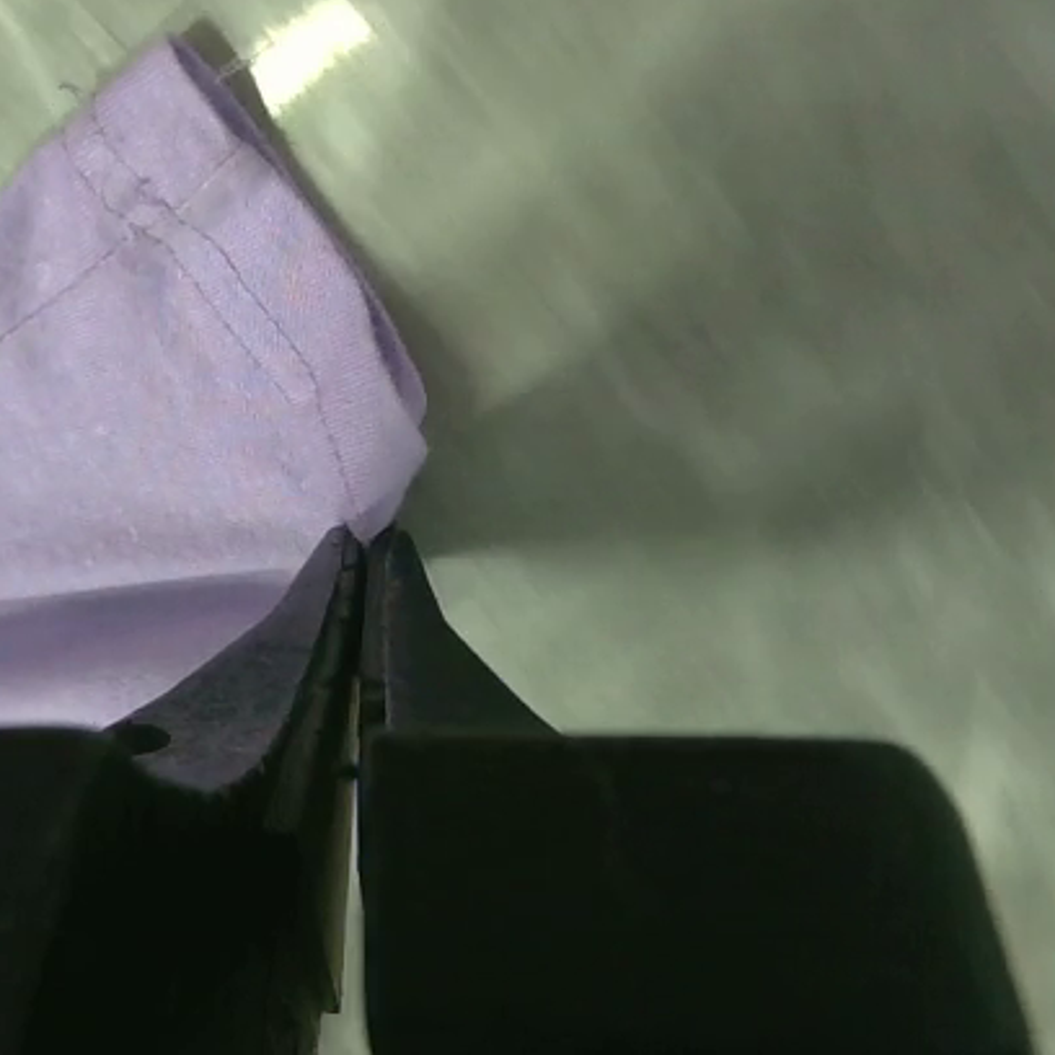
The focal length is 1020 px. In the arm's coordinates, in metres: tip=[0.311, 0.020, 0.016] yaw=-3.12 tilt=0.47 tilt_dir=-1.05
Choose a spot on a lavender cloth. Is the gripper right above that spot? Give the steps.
Lavender cloth: at (37, 484)
Spot straight below the gripper: (381, 532)
Error right in the image ≈ -0.055 m
Error up in the image ≈ 0.003 m
Image right, in the arm's axes = (cos(yaw), sin(yaw)) = (cos(-3.12), sin(-3.12)) = (-1.000, -0.022)
Image up, in the arm's axes = (-sin(yaw), cos(yaw)) = (0.022, -1.000)
Move = error right × image right + error up × image up = -0.055 × (-1.000, -0.022) + 0.003 × (0.022, -1.000) = (0.055, -0.002) m
New position = tip + move = (0.311, 0.020) + (0.055, -0.002) = (0.366, 0.018) m
Distance to move = √(0.055² + (-0.002)²) = 0.055 m
Lined up (within 0.02 m)? 0.055 ≥ 0.02, so no
